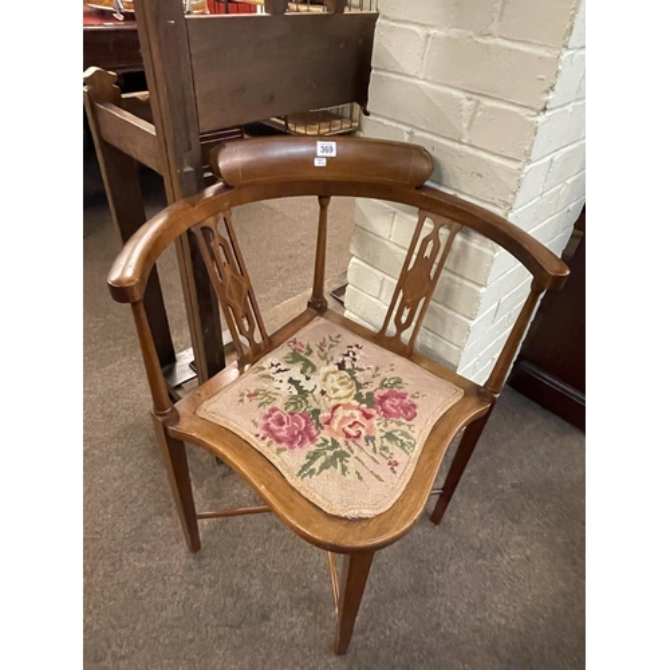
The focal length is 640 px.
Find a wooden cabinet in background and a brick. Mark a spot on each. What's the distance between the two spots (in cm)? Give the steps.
Wooden cabinet in background: at (560, 343), depth ~ 148.9 cm
Brick: at (491, 69), depth ~ 96.4 cm
Gap in the image plane ~ 51.2 cm
Depth gap = 148.9 - 96.4 = 52.5 cm
Total distance = sqrt(gap in the image plane**2 + depth gap**2) = sqrt(51.2**2 + 52.5**2) = 73.3 cm
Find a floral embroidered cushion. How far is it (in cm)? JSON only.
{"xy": [337, 417], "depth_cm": 100.1}
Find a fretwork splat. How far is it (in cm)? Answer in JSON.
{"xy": [232, 287], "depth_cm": 105.4}
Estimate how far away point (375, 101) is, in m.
1.126
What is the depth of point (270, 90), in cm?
106.3
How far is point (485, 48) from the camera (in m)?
0.957
